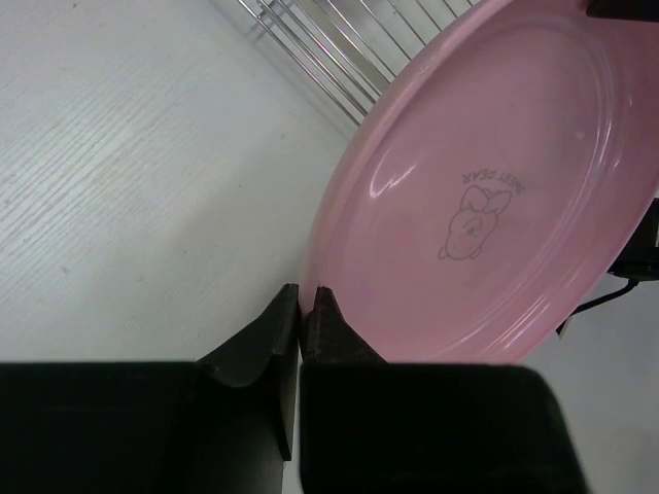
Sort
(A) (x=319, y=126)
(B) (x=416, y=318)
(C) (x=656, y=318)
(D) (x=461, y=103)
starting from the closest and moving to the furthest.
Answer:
(D) (x=461, y=103) < (B) (x=416, y=318) < (A) (x=319, y=126) < (C) (x=656, y=318)

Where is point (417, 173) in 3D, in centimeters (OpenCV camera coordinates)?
(3.5, -2.8, 14.6)

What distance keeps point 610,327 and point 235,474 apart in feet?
2.314

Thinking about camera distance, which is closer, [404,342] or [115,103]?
[404,342]

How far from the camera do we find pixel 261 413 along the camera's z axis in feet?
0.213

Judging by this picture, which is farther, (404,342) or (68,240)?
(68,240)

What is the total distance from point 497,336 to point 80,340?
0.982ft

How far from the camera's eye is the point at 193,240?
34.8 cm

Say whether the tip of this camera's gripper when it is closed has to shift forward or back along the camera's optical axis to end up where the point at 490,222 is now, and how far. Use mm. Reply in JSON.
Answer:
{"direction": "forward", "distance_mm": 35}

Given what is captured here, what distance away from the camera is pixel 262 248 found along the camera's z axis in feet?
1.227

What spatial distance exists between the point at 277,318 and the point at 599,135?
0.178m

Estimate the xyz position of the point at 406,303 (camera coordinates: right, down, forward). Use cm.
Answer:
(3.8, 2.4, 18.2)

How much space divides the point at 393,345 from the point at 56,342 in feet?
0.860

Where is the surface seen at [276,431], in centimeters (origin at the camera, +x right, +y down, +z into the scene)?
(-0.9, 3.7, 8.3)

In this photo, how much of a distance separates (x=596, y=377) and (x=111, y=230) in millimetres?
660

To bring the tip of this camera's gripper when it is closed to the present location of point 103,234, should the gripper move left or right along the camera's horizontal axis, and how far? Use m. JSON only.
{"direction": "left", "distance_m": 0.168}

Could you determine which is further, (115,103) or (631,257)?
(631,257)

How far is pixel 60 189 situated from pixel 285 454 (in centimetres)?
29.7

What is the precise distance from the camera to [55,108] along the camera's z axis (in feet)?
1.004

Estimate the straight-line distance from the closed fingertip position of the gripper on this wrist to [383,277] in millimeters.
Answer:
35

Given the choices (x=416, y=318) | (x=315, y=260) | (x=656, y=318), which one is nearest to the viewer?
(x=315, y=260)

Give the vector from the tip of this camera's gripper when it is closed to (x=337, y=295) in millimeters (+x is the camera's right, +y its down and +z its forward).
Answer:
(11, 0, 3)

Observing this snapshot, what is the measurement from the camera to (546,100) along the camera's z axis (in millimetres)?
158

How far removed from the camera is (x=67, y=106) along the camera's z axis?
31.0 cm

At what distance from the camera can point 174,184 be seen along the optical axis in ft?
1.123

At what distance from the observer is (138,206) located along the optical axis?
1.083ft

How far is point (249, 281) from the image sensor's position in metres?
0.368
